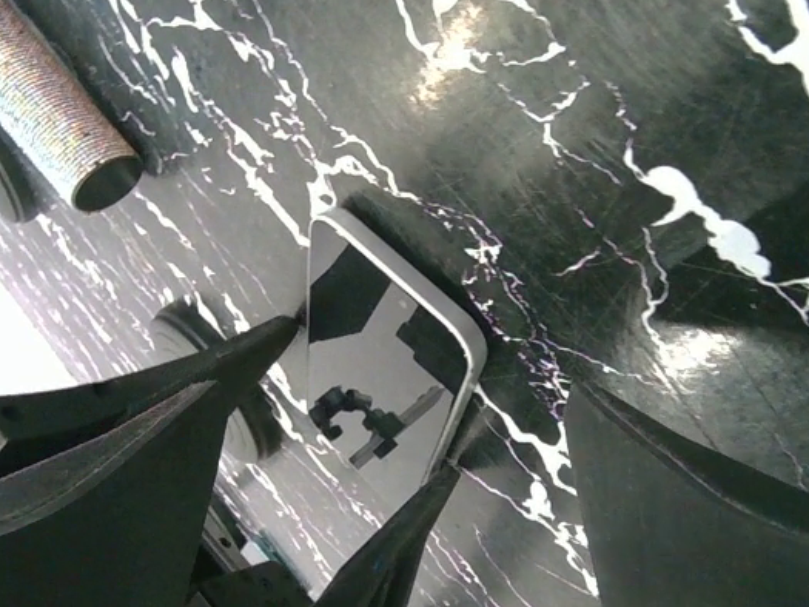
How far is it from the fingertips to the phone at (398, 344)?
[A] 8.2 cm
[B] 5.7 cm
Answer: [A]
